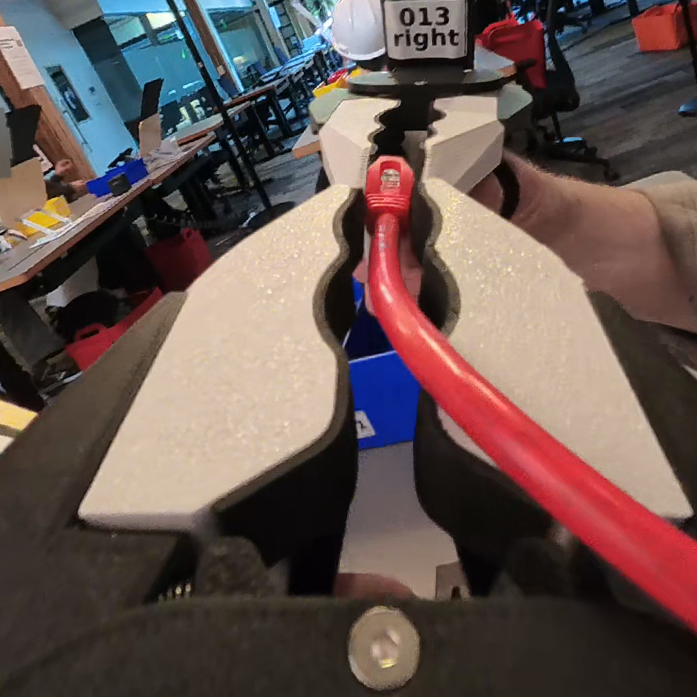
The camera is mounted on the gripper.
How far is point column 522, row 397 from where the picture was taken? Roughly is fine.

8 cm

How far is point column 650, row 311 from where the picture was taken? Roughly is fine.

35 cm

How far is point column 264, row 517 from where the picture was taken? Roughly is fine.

7 cm

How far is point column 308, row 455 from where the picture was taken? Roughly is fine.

7 cm

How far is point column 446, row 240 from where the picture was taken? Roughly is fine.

10 cm

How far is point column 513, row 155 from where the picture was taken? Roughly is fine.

27 cm

